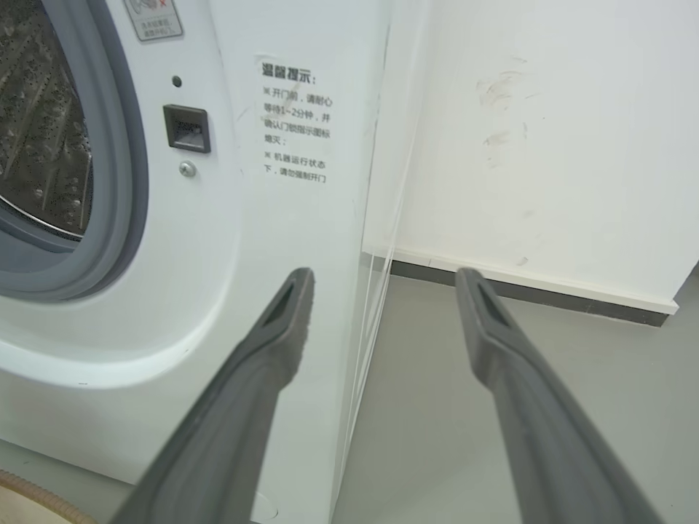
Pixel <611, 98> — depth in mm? roughly 615 mm
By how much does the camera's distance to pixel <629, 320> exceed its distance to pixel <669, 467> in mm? roughly 299 mm
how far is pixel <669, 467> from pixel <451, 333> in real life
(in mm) roughly 428 mm
